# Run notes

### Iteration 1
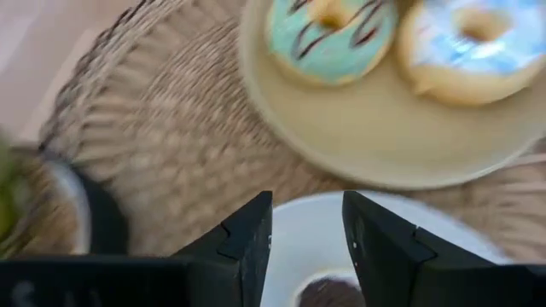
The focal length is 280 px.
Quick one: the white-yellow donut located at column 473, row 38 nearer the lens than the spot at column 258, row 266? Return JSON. {"value": false}
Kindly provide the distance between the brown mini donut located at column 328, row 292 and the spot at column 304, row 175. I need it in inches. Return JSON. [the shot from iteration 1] {"value_in": 2.8}
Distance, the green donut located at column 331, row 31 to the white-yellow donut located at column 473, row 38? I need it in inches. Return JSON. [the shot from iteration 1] {"value_in": 3.4}

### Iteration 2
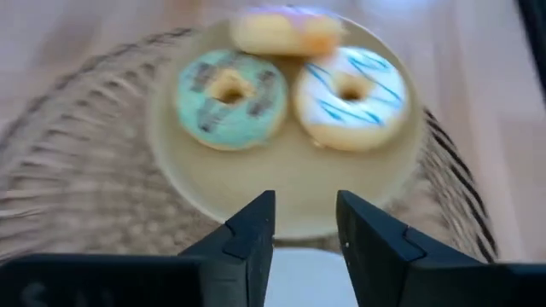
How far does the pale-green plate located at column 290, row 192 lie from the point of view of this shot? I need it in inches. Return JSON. {"value_in": 7.8}
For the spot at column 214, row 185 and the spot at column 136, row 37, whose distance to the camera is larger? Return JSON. {"value": "spot at column 136, row 37"}
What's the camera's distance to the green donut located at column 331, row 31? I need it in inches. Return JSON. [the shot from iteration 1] {"value_in": 6.8}

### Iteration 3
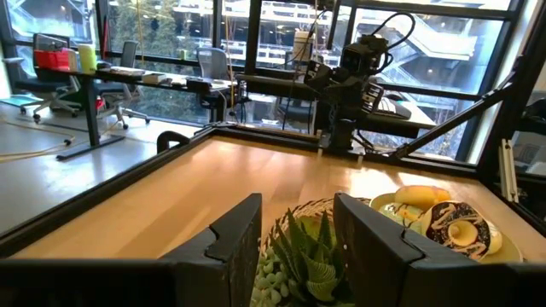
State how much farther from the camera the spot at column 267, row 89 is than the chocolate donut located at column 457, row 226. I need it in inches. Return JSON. {"value_in": 32.9}
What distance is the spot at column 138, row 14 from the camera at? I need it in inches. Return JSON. {"value_in": 148.0}
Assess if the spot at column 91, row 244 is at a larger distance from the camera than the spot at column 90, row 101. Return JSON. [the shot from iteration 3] {"value": false}
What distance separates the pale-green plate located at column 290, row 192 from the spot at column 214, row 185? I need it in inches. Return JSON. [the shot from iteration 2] {"value_in": 2.1}
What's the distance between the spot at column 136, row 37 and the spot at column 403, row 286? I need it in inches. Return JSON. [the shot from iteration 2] {"value_in": 12.1}
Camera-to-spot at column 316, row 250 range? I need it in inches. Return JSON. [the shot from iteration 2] {"value_in": 6.5}
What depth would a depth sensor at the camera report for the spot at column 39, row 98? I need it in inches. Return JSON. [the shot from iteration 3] {"value_in": 175.4}
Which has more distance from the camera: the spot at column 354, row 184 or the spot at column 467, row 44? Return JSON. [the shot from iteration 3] {"value": "spot at column 467, row 44"}
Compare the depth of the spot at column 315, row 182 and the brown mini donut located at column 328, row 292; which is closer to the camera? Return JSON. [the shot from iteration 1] {"value": "brown mini donut located at column 328, row 292"}
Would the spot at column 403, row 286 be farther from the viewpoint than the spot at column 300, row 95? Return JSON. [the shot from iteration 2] {"value": false}
